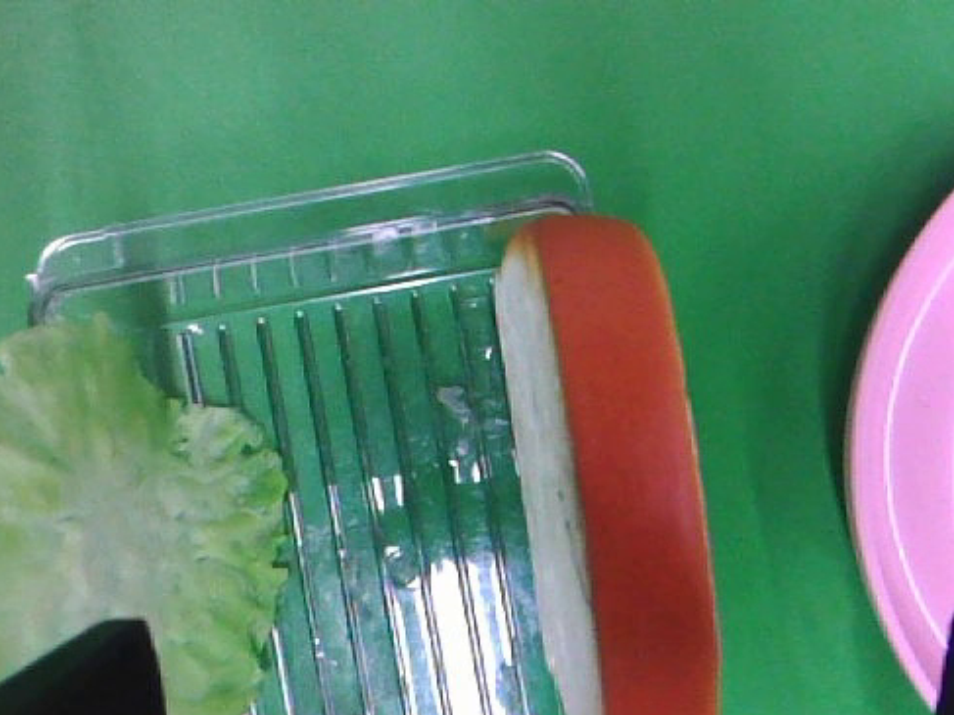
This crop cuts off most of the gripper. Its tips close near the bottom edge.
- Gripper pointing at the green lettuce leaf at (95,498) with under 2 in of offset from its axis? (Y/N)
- N
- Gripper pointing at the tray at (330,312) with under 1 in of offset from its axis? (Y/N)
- N
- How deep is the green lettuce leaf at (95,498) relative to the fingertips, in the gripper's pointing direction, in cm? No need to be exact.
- About 11 cm
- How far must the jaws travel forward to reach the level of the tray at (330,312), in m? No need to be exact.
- About 0.17 m
